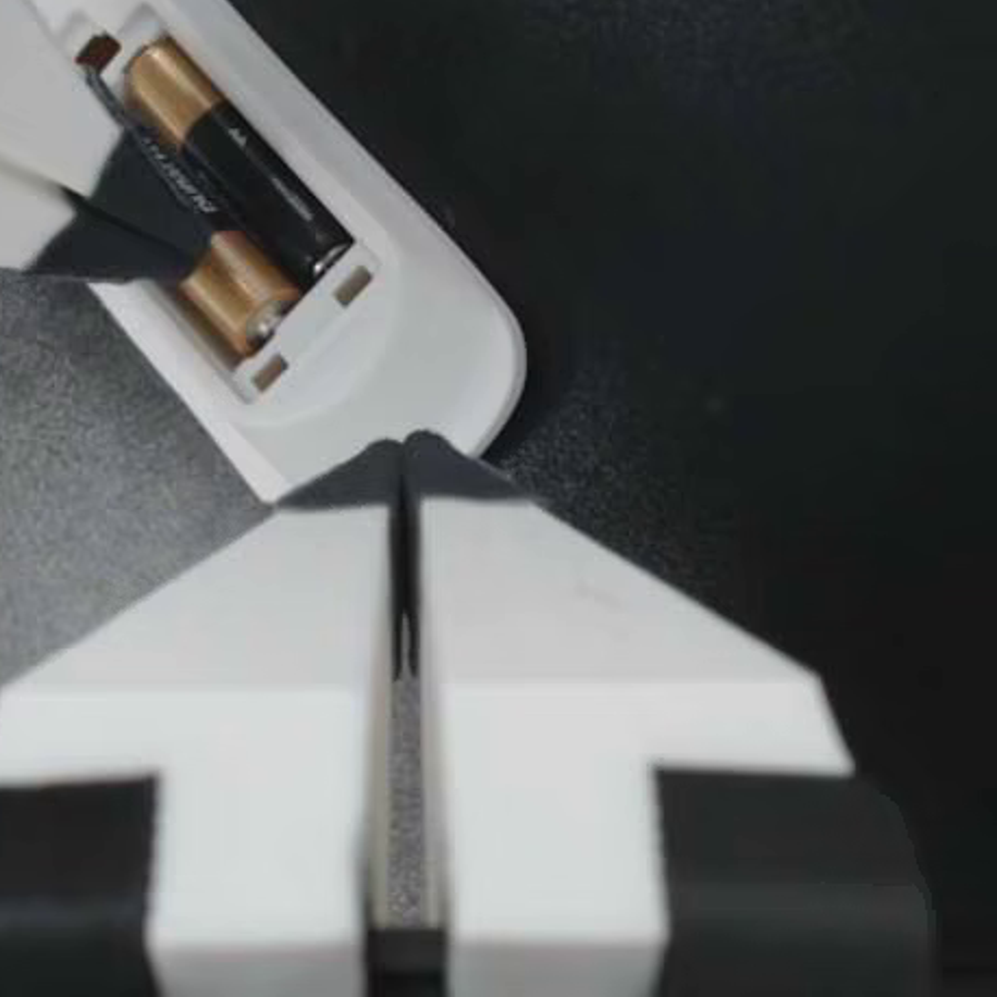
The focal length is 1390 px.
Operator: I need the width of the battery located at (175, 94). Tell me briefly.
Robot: roughly 1.1 cm
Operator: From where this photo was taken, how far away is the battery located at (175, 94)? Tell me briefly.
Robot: Somewhere near 23.1 cm.
